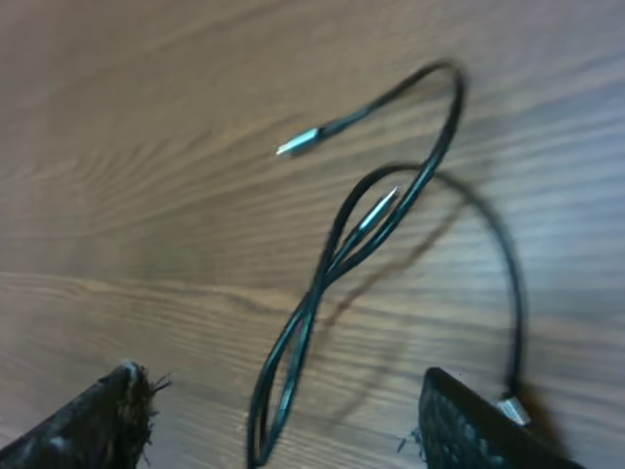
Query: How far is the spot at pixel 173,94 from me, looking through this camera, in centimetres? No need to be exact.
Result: 35 cm
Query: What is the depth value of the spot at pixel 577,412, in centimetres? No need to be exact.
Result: 19 cm
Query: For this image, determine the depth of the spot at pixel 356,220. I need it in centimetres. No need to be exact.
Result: 26 cm
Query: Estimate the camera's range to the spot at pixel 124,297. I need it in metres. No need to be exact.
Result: 0.36 m
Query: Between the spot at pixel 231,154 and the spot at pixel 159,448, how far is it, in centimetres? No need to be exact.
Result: 23 cm
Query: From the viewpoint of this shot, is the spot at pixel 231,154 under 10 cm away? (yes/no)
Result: no
